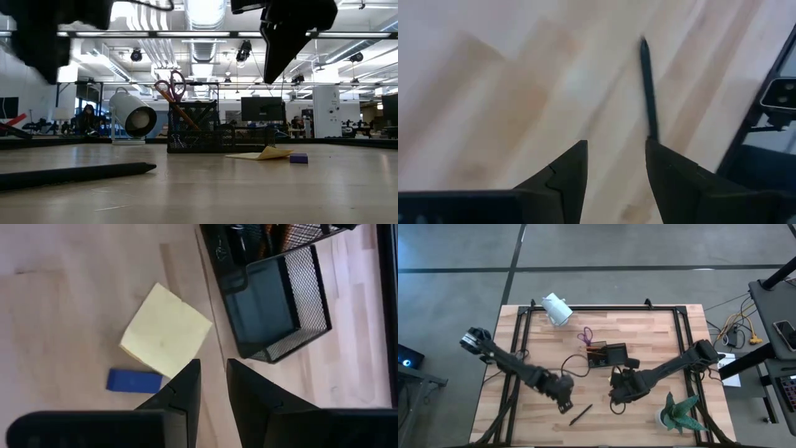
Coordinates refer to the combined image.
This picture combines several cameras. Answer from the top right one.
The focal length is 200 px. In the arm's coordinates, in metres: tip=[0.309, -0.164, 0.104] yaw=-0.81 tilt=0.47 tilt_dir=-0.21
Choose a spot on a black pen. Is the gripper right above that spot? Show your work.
Black pen: pixel (647, 87)
Where the gripper would land: (572, 125)
Offset right in the picture ≈ 0.080 m
Offset up in the picture ≈ 0.037 m
Picture right, in the arm's axes = (cos(yaw), sin(yaw)) = (cos(-0.81), sin(-0.81)) = (0.689, -0.724)
Picture up, in the arm's axes = (-sin(yaw), cos(yaw)) = (0.724, 0.689)
Move = offset right × picture right + offset up × picture up = 0.080 × (0.689, -0.724) + 0.037 × (0.724, 0.689) = (0.082, -0.032) m
New position = tip + move = (0.309, -0.164) + (0.082, -0.032) = (0.391, -0.196) m
Distance to move = √(0.082² + (-0.032)²) = 0.088 m
Lined up (within 0.02 m)? 0.088 ≥ 0.02, so no
